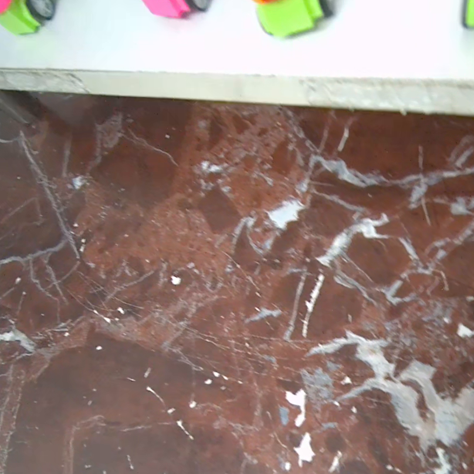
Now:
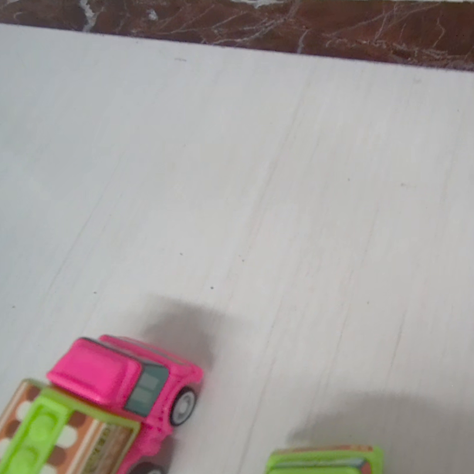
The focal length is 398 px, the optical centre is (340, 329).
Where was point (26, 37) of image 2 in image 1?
out of view
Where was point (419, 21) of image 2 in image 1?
out of view
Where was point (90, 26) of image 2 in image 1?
out of view
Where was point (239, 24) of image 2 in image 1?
out of view
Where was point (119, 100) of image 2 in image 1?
out of view
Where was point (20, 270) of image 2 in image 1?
out of view
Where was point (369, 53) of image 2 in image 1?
out of view
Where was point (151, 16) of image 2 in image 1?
out of view
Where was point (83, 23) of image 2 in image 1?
out of view
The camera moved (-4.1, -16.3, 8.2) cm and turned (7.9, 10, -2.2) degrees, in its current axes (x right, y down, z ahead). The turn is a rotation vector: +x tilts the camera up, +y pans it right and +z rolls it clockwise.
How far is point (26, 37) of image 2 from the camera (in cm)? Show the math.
In image 1: out of view, so can't triangulate
Depth by eye ≈ 19.4 cm
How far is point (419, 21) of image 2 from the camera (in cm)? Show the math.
In image 1: out of view, so can't triangulate
Depth by eye ≈ 25.9 cm
